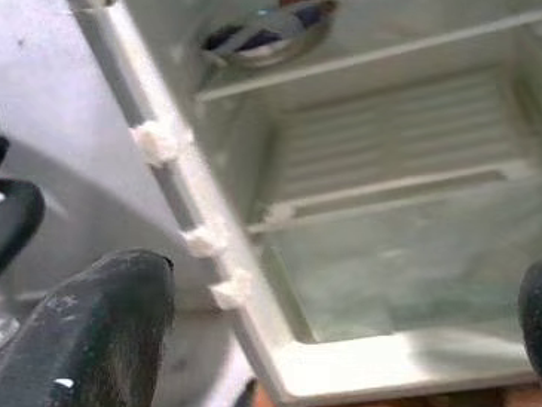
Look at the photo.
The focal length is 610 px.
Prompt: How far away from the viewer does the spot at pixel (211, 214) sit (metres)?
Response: approx. 0.647 m

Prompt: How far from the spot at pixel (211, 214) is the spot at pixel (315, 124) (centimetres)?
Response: approx. 29.3 cm

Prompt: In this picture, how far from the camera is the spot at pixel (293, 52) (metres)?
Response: approx. 0.641 m

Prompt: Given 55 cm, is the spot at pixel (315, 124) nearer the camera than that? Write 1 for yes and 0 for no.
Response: 0

